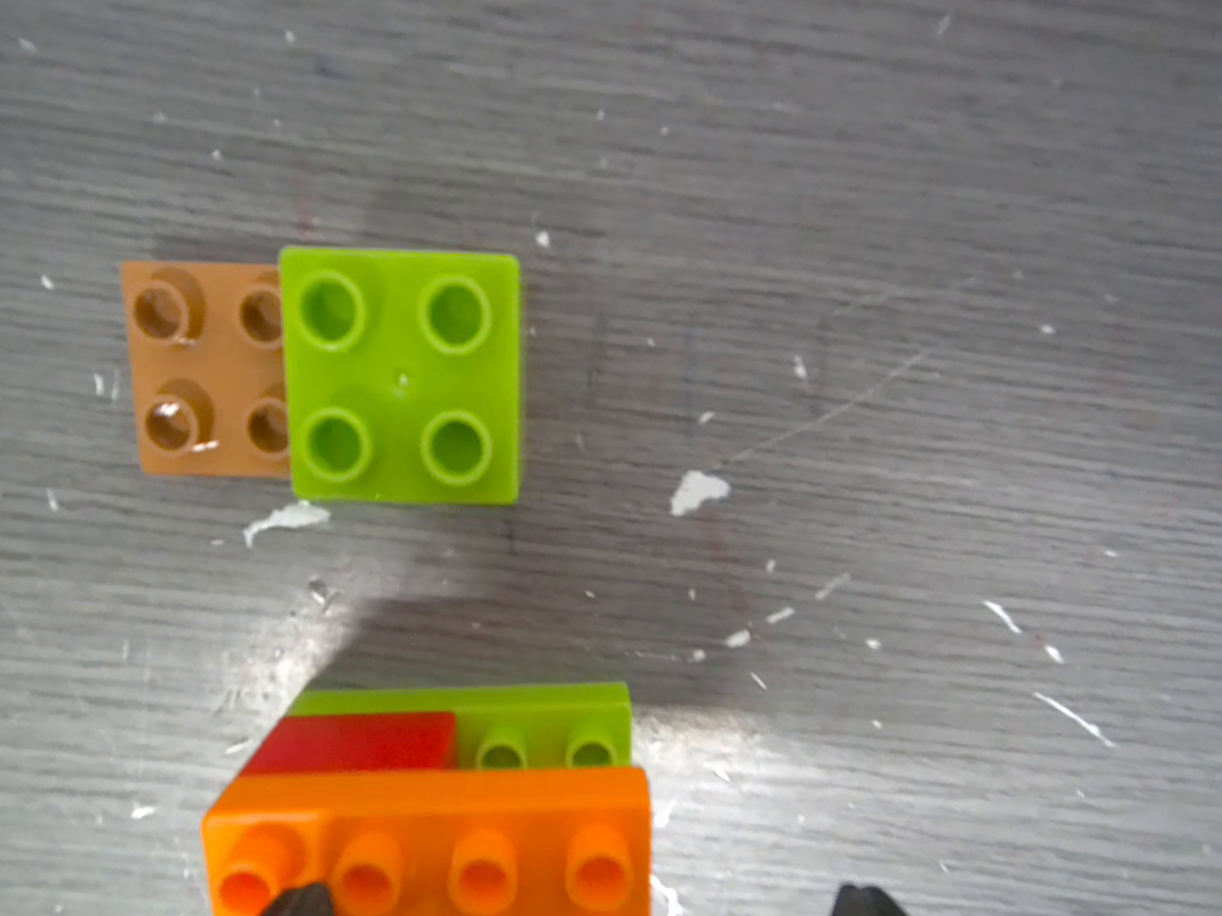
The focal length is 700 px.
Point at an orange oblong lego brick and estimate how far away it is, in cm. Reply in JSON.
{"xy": [482, 873], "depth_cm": 9.5}
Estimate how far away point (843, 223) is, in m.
0.117
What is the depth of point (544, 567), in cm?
12.8
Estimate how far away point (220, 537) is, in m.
0.126
